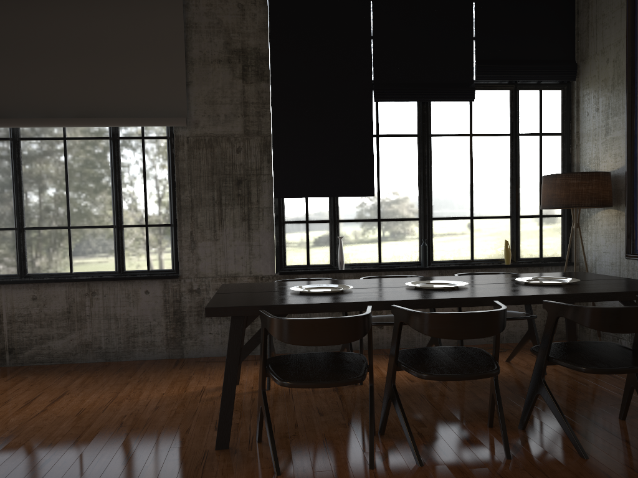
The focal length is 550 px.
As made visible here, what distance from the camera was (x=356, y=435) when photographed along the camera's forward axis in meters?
4.05

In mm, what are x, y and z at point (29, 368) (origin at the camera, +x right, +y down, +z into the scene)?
(-3294, 1276, 6286)

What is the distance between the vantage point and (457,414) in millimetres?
4431

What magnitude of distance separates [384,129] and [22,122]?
417 centimetres

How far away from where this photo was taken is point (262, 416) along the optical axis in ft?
12.6

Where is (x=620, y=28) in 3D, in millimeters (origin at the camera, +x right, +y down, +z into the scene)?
(3322, -2515, 6090)

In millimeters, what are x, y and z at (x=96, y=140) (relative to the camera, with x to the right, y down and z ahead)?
(-2603, -1366, 6473)

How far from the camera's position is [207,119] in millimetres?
6487

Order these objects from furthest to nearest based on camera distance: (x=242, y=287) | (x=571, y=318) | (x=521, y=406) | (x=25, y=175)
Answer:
(x=25, y=175) → (x=242, y=287) → (x=521, y=406) → (x=571, y=318)

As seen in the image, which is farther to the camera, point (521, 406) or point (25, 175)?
point (25, 175)

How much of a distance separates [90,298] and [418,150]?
14.2 feet

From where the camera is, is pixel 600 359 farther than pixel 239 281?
No

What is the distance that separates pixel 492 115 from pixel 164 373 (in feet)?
16.4

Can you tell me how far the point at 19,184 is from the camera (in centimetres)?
640

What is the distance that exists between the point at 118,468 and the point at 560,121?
6.36 m

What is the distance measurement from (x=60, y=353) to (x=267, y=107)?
3.79 metres

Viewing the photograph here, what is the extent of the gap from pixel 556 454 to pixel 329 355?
1635 mm

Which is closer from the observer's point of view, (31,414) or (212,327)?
(31,414)

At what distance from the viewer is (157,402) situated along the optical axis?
4942 mm

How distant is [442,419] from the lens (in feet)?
14.2

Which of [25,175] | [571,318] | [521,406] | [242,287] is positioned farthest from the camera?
[25,175]

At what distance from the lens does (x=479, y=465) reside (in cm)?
351

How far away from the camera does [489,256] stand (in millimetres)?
7018
